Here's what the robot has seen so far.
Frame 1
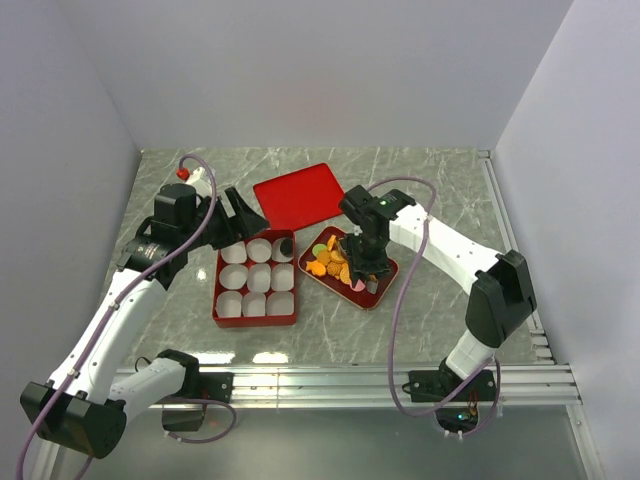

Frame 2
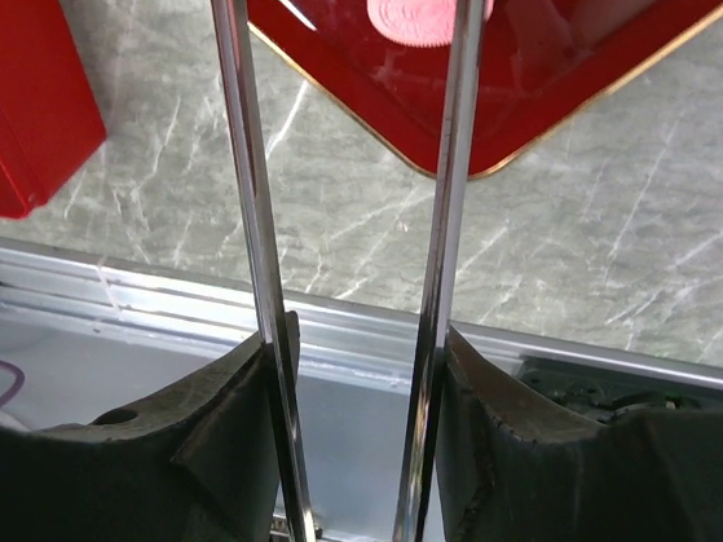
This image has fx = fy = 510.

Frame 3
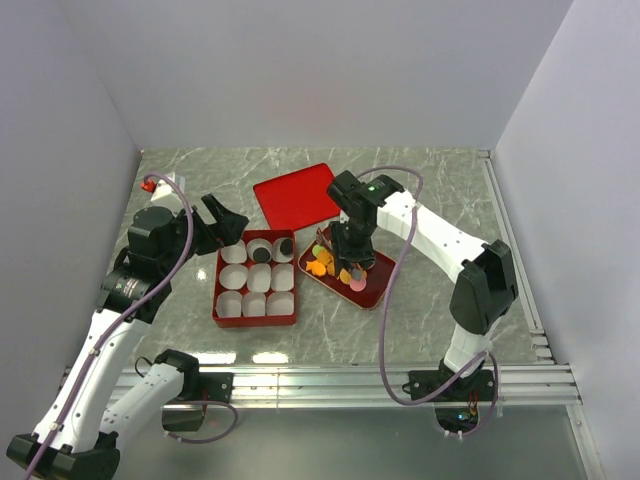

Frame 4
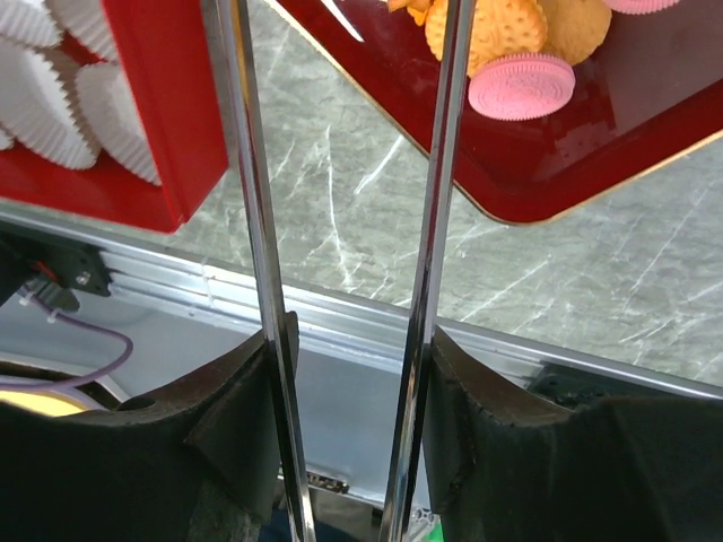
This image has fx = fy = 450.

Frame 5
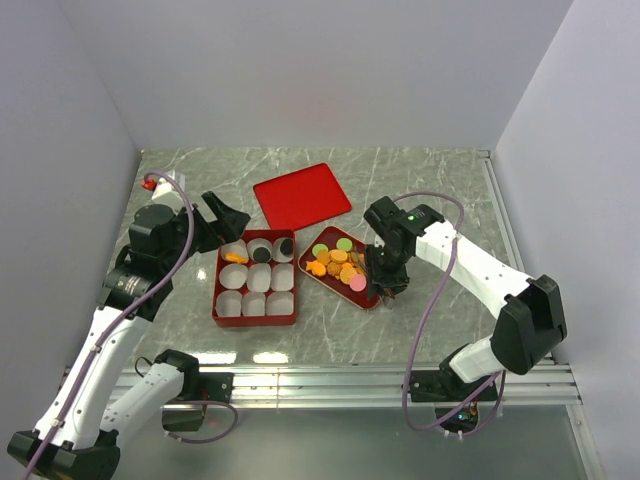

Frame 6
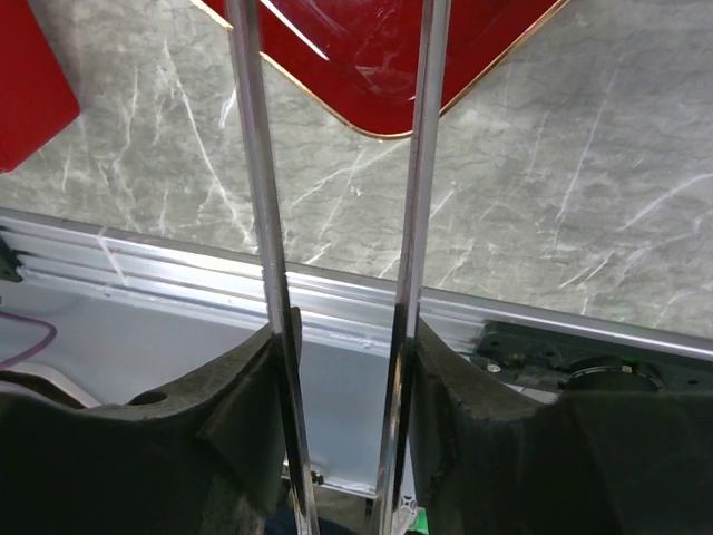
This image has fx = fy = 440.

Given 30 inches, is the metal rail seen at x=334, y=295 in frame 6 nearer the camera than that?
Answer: Yes.
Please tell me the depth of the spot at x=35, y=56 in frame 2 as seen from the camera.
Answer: About 8.5 inches.
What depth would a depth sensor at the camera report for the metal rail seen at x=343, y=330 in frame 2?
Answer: About 14.3 inches.
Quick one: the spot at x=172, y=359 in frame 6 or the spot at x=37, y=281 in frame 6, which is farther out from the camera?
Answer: The spot at x=172, y=359 in frame 6.
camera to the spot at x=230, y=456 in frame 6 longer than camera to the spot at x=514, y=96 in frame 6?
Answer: No.
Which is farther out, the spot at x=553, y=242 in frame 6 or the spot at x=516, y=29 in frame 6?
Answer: The spot at x=553, y=242 in frame 6.
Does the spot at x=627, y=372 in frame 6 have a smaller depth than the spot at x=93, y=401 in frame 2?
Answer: Yes.
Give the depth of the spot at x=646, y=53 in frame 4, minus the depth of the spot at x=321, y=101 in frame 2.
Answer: -1.8 inches.
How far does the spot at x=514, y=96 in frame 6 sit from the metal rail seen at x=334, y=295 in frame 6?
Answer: About 7.6 inches.
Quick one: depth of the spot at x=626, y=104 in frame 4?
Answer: About 8.1 inches.
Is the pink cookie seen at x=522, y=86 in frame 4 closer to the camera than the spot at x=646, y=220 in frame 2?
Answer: Yes.
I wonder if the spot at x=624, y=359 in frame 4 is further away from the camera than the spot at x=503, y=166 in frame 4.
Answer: Yes.
